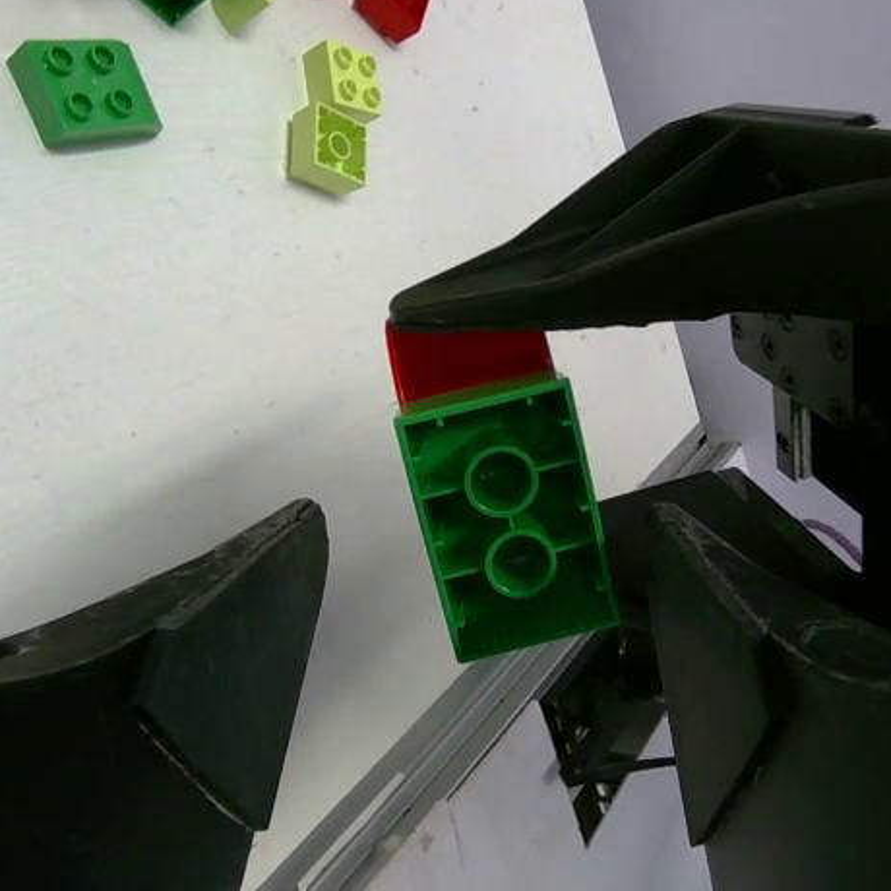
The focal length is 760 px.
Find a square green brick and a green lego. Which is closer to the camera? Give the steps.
Square green brick: at (341, 72), depth ~ 37.4 cm
Green lego: at (84, 88), depth ~ 27.6 cm
Comparison: 27.6 < 37.4
Closer: green lego
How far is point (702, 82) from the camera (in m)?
0.641
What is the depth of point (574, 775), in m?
0.496
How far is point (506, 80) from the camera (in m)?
0.516
